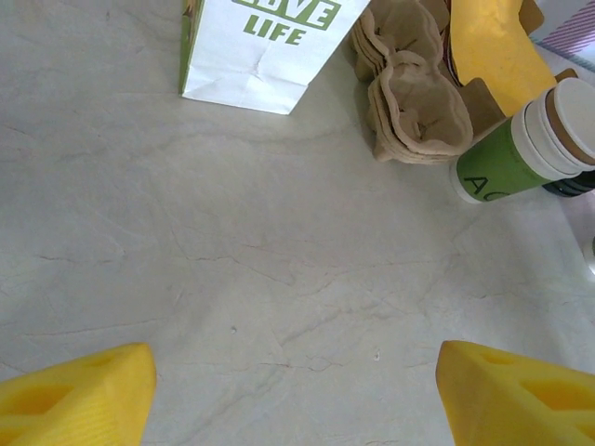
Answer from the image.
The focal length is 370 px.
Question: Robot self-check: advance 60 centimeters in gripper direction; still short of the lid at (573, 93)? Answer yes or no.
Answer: No

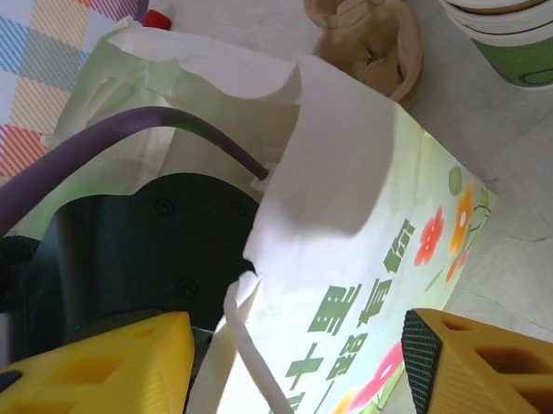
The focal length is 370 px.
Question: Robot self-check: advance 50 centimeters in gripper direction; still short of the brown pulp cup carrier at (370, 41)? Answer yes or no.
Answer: No

